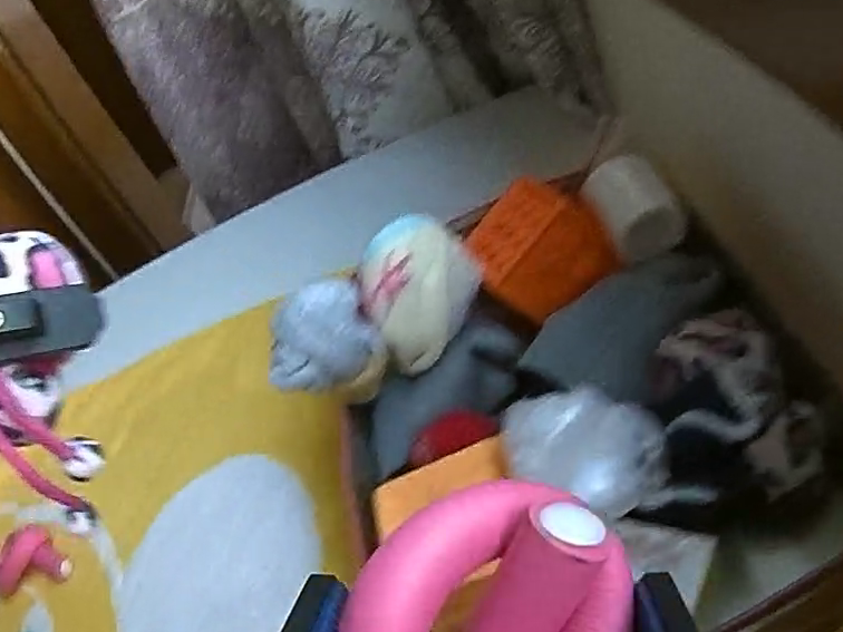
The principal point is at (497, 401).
Identify the grey pompom and give its position relative to the camera as x, y, z in metres, using the axes x right, y down, z forward. -0.065, -0.032, 0.258
How many metres is the pale roll from the camera along each axis? The axes are x right, y down, z forward; give signed x, y, z. 0.065, -0.090, 0.287
What is the 3D position of the pastel ball relative to the camera, given as x, y, z in metres with axes x right, y down, z forward? -0.030, -0.049, 0.273
